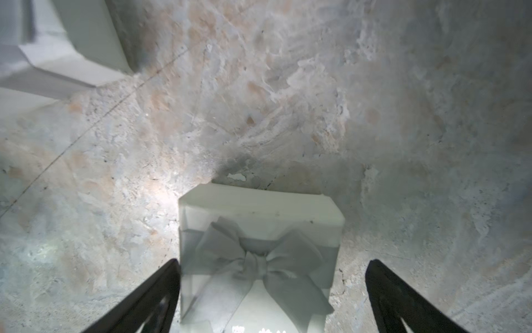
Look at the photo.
the grey bow in-plane gripper correction: left 1 in, then down 0 in
Aim at the white lift-off lid box seen at (274, 220) image vertical direction: up
